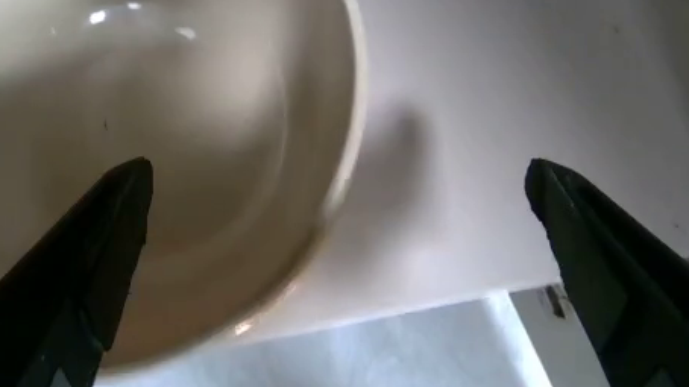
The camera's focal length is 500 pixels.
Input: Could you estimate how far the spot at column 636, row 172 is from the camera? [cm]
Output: 18.5
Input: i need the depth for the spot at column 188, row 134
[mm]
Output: 176
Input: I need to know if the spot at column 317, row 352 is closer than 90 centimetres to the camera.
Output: Yes
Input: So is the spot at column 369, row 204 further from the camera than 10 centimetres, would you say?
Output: Yes
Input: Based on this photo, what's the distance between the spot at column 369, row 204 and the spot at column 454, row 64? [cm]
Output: 6.0
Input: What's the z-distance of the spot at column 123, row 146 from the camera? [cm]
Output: 17.3
